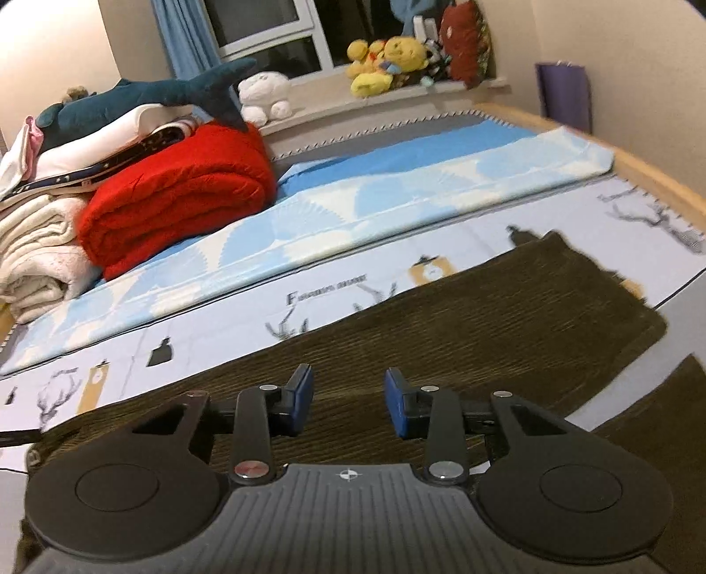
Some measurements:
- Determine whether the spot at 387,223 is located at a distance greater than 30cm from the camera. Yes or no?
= yes
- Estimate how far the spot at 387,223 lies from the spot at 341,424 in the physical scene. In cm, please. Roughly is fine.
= 39
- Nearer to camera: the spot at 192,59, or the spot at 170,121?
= spot at 170,121
